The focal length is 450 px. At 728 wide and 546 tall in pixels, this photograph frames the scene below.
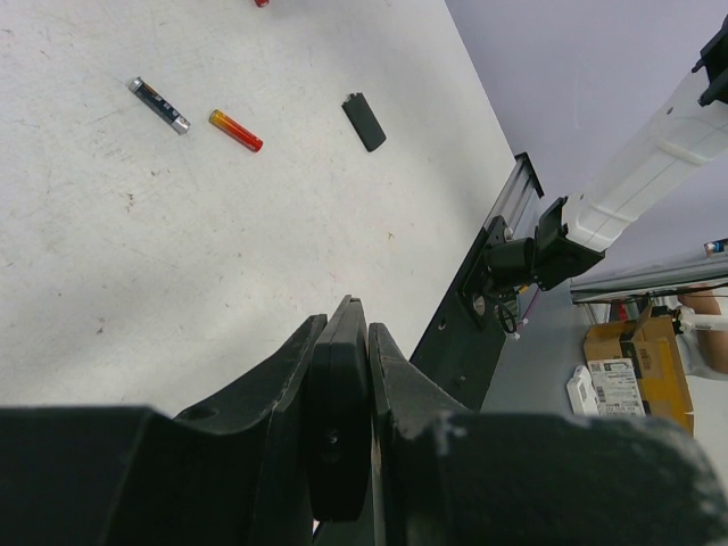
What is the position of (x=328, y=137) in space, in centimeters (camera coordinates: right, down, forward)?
(-3.2, -13.5, 42.8)

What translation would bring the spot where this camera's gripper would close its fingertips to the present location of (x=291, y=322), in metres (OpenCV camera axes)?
(-0.051, 0.018, 0.206)

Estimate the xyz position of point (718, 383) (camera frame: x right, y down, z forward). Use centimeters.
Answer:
(110.0, 32.7, 136.4)

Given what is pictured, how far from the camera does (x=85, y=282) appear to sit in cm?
25.1

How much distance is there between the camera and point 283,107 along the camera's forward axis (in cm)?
39.1

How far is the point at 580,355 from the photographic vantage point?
0.866 metres

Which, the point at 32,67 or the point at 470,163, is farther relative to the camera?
the point at 470,163

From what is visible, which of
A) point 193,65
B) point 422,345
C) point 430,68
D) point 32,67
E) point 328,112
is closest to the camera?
point 32,67

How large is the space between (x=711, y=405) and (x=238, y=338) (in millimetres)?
1594

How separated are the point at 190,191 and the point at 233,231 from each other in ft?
0.135

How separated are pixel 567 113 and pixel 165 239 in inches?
27.20

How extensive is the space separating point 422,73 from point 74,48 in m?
0.434

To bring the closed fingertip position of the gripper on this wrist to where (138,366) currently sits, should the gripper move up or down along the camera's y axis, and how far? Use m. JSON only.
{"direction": "down", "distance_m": 0.036}

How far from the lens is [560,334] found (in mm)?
800

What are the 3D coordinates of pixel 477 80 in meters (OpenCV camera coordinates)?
(0.189, -0.323, 0.727)

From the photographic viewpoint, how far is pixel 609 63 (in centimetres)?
66.6

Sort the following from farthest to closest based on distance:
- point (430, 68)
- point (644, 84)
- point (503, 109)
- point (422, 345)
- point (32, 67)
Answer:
1. point (503, 109)
2. point (644, 84)
3. point (430, 68)
4. point (422, 345)
5. point (32, 67)

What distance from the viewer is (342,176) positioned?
43.3 cm

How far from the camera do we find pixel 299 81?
0.412 metres

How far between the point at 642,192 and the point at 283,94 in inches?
14.03

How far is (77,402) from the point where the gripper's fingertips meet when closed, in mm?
179

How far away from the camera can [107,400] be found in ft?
0.814

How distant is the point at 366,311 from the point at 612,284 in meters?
0.628

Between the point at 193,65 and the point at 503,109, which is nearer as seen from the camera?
the point at 193,65

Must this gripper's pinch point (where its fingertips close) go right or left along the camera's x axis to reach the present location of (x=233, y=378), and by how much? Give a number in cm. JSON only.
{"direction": "left", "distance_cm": 8.4}

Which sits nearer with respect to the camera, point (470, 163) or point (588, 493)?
point (588, 493)

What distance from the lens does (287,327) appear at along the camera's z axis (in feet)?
1.152
